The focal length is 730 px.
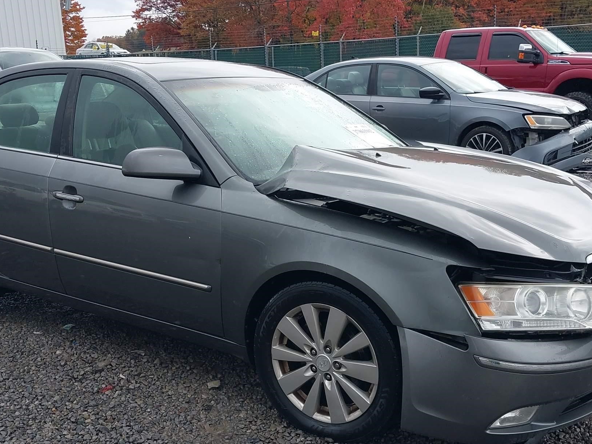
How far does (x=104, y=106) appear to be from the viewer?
385 cm

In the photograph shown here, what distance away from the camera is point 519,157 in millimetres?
8324

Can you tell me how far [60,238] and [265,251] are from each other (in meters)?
1.34

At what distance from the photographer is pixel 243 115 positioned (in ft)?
12.2

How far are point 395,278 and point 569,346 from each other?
0.66 metres

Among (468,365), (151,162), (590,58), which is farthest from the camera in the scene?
(590,58)

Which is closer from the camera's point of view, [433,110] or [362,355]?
[362,355]

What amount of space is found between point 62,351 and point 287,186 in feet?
6.06

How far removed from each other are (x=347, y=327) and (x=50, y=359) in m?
1.92

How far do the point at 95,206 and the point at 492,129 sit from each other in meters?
6.27

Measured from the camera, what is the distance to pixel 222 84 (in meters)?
3.94

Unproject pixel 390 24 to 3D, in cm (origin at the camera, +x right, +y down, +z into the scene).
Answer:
(497, -1038, 3908)

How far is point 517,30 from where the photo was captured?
13.6m

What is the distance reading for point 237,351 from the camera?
10.9 ft

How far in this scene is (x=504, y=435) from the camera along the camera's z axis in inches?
104

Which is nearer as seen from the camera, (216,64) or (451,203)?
(451,203)

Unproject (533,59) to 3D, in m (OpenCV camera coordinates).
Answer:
(4.26, -2.90, 13.25)

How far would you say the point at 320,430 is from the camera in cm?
302

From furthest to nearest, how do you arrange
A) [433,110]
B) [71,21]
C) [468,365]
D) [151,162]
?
[71,21], [433,110], [151,162], [468,365]

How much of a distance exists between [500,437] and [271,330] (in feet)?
3.33

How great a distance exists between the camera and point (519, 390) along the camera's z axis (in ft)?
8.36

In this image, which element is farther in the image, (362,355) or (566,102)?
(566,102)

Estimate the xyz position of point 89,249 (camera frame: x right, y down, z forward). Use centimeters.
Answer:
(-104, 14, 371)
